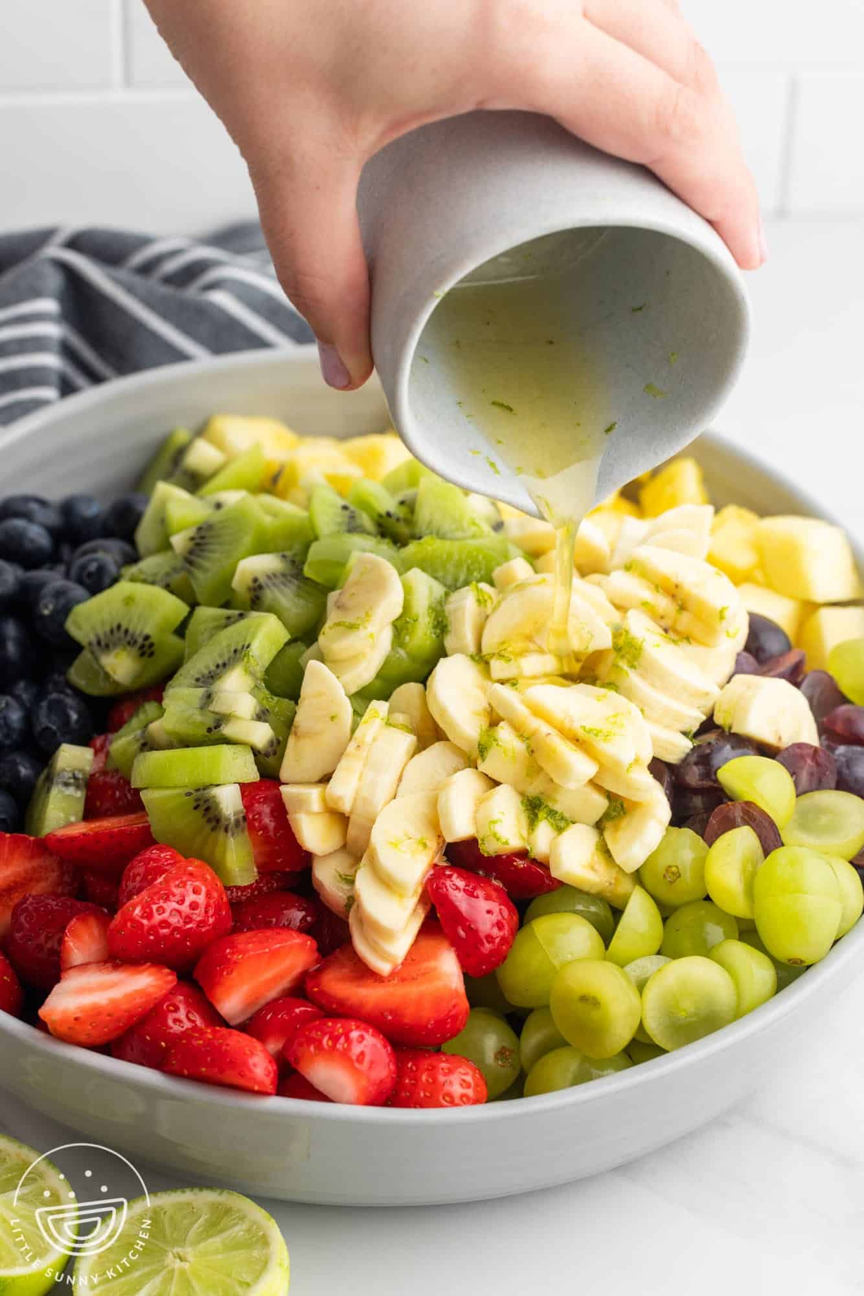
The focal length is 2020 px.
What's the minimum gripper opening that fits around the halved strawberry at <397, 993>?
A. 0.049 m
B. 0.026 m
B. 0.026 m

